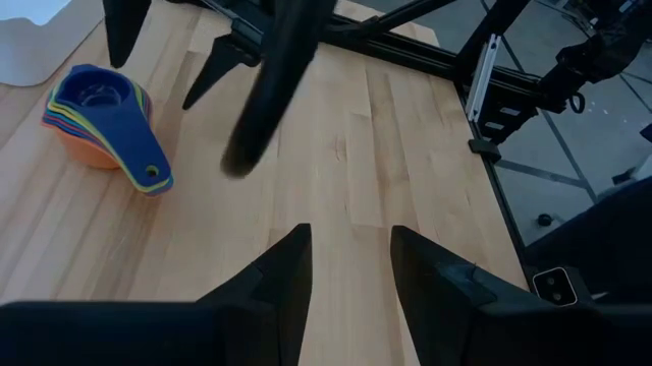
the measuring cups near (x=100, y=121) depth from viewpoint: 27.2 cm
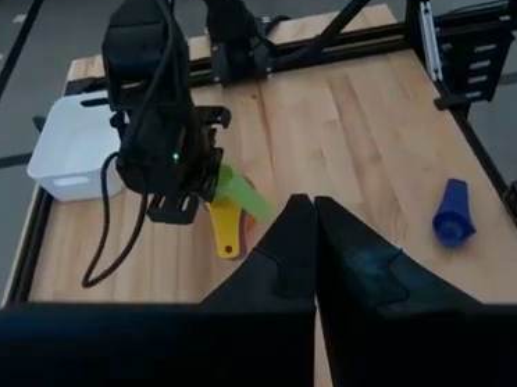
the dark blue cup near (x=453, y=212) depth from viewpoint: 65.0 cm
